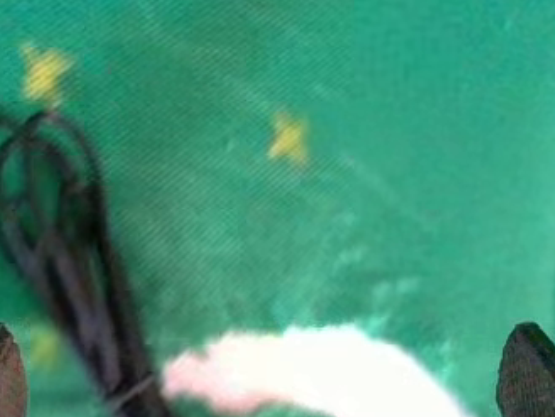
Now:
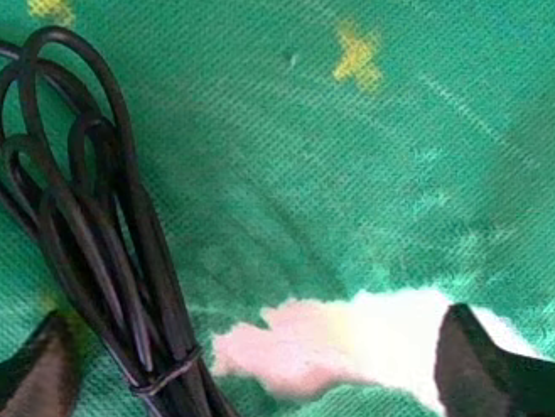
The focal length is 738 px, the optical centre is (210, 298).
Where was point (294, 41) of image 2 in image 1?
[238, 125]
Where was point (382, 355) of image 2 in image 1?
[308, 382]
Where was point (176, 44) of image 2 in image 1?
[142, 125]
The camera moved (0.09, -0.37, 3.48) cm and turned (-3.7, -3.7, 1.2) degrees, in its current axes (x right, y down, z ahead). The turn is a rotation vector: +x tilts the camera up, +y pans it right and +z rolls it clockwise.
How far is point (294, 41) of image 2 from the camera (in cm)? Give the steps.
In image 1: (238, 125)
Lens distortion: small
Without the rotation = (238, 125) rotated by (3.7, 3.7, -1.2) degrees = (283, 72)
Parallax in y = 72 - 41 = 31 px
Pixels from centre = 72 - 298 = -226 px
Depth = (focal length × move down - pixels from centre × move ahead) / parallax = (738 × (-0.37) - (-226) × 3.48) / 31 = (-273.06 - (-786.48)) / 31 = 513.42 / 31 = 16.6 cm
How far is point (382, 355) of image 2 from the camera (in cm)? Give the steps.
In image 1: (308, 382)
Lens distortion: small
Without the rotation = (308, 382) rotated by (3.7, 3.7, -1.2) degrees = (358, 332)
Parallax in x = 358 - 382 = -24 px
Pixels from centre = 358 - 210 = 148 px
Depth = (focal length × move right - pixels from centre × move ahead) / parallax = (738 × 0.09 - 148 × 3.48) / (-24) = (66.42 - 515.04) / (-24) = -448.62 / (-24) = 18.7 cm
